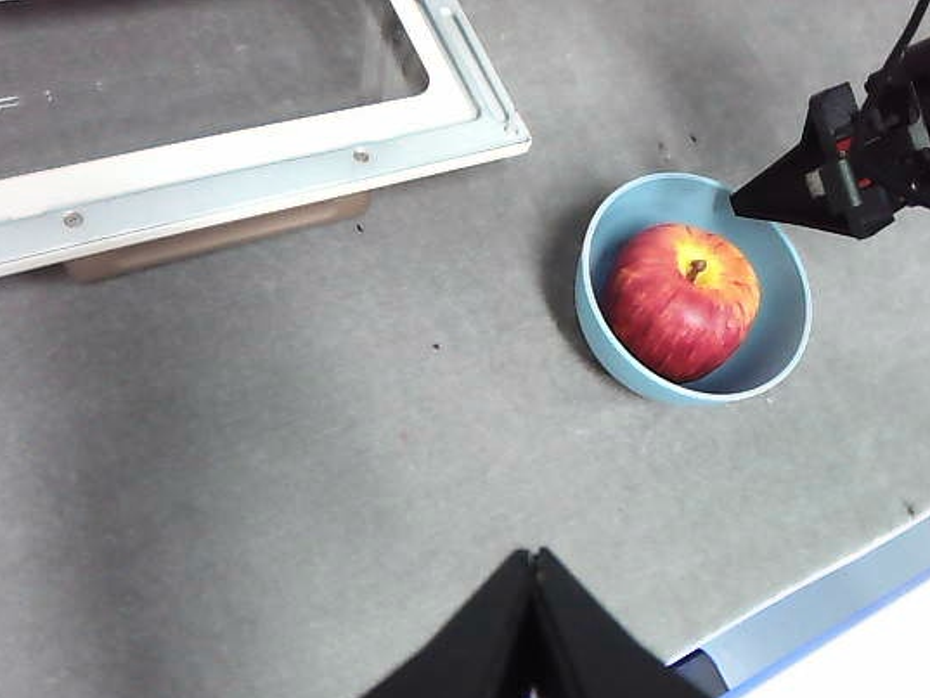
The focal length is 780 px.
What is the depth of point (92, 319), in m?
0.342
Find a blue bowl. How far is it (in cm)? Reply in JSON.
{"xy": [658, 198], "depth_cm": 40.3}
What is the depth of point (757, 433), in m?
0.420
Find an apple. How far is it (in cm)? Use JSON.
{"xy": [681, 300], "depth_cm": 36.5}
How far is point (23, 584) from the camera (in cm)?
30.2
